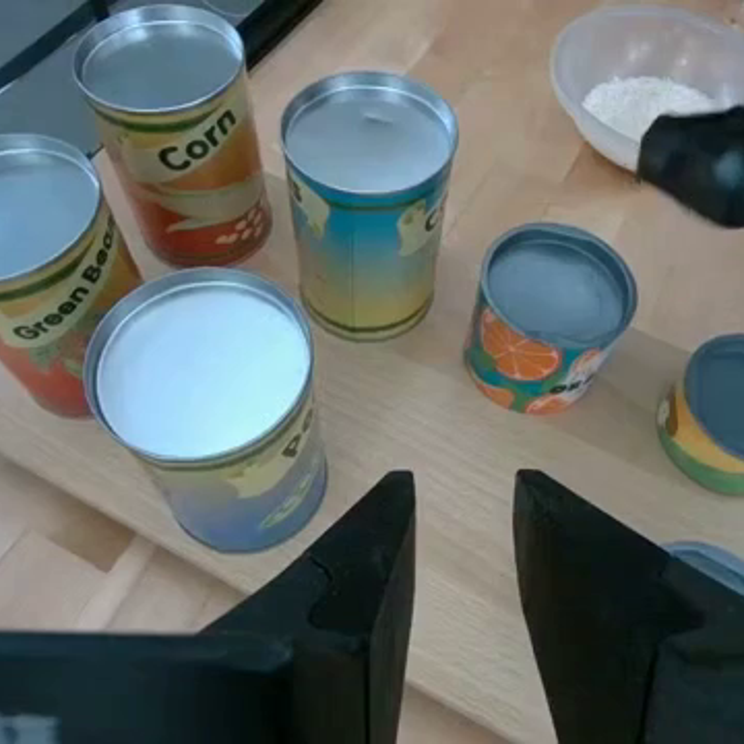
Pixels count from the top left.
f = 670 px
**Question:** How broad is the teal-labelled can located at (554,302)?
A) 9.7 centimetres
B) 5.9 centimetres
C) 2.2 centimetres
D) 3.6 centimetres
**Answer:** B)

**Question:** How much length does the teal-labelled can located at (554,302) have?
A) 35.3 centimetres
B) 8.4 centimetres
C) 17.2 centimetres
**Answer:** B)

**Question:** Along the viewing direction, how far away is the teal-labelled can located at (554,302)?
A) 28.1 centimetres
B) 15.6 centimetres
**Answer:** A)

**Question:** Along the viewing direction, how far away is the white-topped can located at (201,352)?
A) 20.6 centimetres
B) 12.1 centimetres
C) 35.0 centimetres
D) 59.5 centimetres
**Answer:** A)

